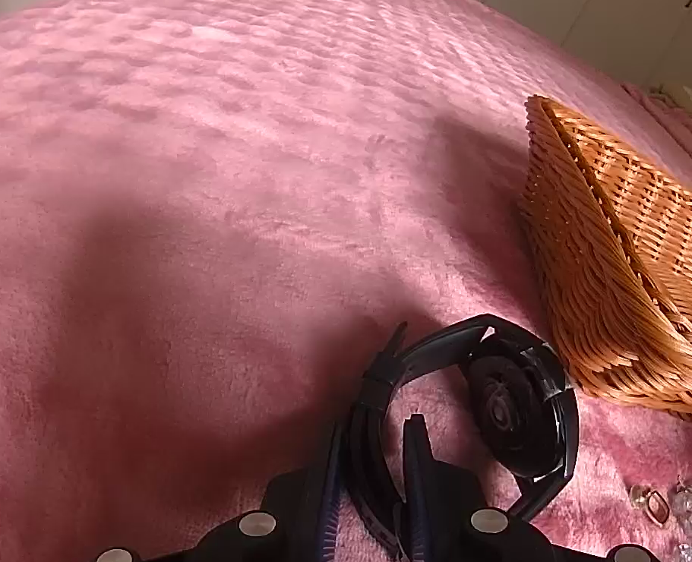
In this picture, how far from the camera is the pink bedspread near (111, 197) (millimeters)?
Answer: 157 mm from the camera.
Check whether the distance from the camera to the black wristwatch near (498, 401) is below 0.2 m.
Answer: yes
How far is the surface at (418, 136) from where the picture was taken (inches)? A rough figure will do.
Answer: 11 in or so.
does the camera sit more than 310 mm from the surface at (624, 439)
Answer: no
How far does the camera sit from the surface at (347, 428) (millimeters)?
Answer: Looks like 112 mm.
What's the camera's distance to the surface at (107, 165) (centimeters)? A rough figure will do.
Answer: About 17 cm from the camera.
